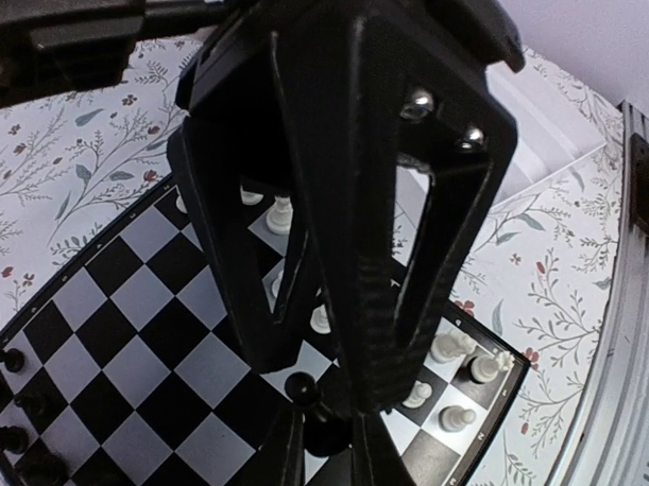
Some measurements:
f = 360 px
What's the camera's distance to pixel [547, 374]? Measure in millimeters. 216 mm
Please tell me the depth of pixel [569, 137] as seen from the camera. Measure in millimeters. 343 mm
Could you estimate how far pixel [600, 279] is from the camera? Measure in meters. 0.260 m
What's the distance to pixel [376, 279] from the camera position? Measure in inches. 2.5 in
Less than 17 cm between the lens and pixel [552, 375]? no
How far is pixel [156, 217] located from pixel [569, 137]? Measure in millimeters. 429 mm
